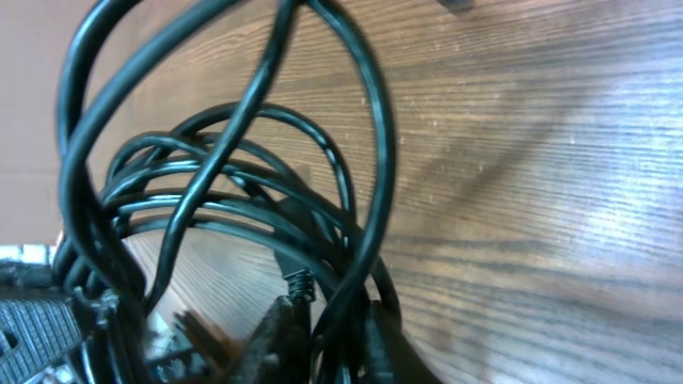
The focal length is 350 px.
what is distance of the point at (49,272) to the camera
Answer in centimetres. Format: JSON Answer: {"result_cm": 11.0}
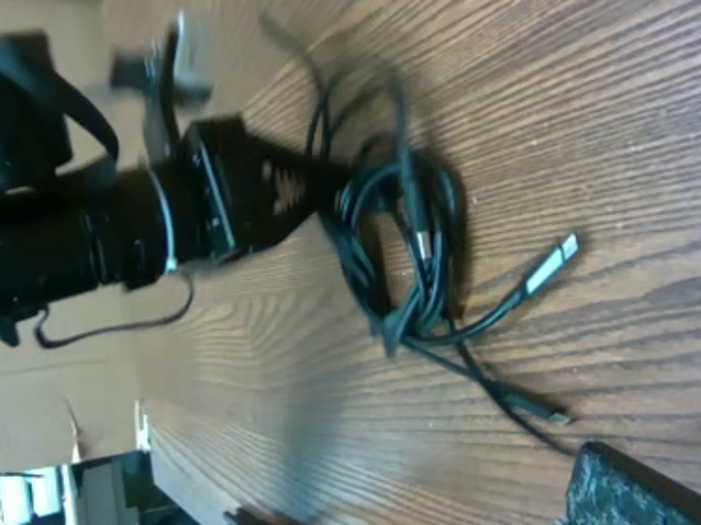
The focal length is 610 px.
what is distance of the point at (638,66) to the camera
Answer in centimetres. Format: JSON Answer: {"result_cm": 22.3}
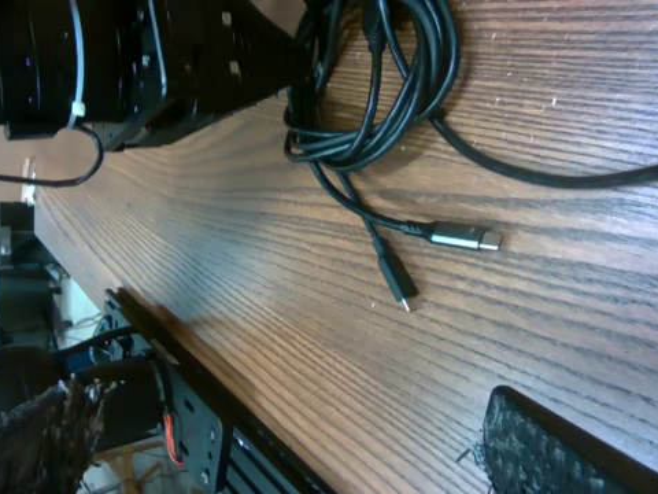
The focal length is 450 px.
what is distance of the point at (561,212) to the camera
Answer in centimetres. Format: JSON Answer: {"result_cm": 17.8}
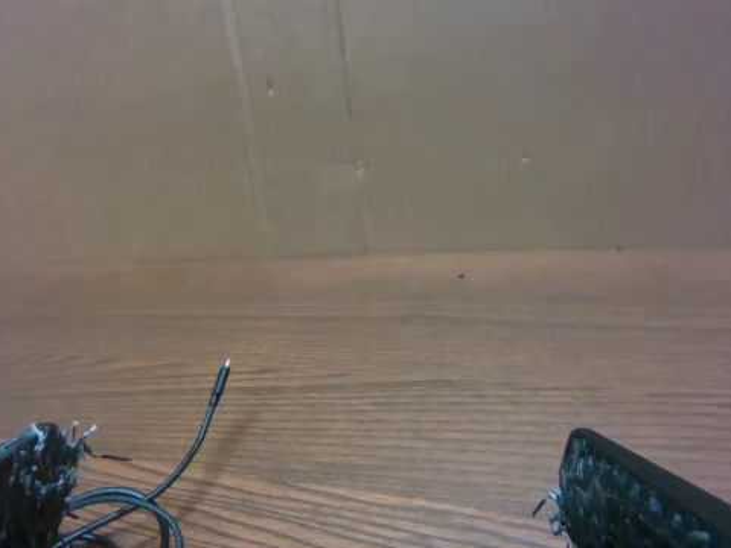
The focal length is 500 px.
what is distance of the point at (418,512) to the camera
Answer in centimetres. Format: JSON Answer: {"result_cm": 29.9}
